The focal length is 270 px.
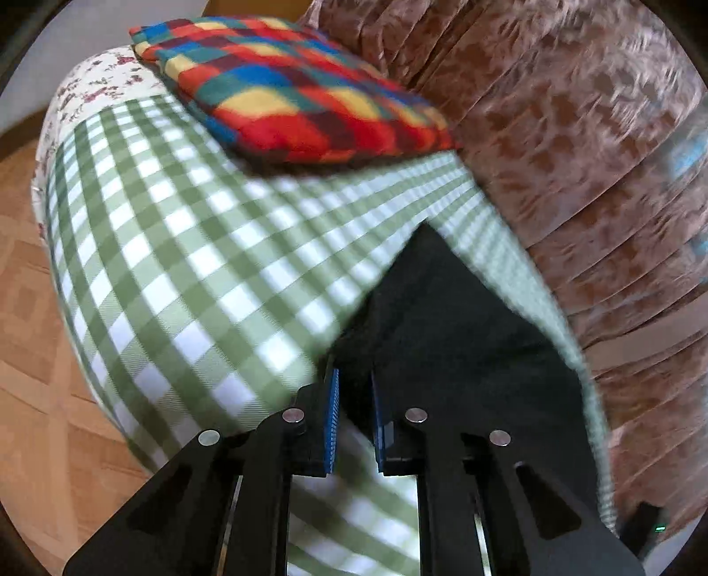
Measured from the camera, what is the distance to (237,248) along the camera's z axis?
139 millimetres

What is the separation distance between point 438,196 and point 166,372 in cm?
36.4

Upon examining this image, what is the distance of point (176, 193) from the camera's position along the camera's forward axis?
131 millimetres

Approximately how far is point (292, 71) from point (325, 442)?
297mm

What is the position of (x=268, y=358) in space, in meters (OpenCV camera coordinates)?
(-0.041, 0.030, 0.126)

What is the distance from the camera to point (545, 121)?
11.78 inches

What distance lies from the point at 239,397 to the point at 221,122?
18.2cm

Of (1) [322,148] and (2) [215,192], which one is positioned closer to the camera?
(2) [215,192]

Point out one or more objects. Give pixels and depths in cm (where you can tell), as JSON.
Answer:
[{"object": "pants", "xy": [452, 337]}, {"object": "green checked bed sheet", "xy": [177, 266], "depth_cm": 11.7}]

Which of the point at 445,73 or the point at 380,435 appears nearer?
the point at 380,435

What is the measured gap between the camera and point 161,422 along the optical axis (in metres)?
0.086

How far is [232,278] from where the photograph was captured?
0.430 feet

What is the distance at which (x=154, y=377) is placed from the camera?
0.092m

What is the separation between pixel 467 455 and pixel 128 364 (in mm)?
135

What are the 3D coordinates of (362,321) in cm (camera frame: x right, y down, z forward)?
(0.5, 1.5, 16.7)

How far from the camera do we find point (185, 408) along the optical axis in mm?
95

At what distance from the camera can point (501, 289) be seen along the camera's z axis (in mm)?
333

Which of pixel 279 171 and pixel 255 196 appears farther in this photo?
pixel 279 171
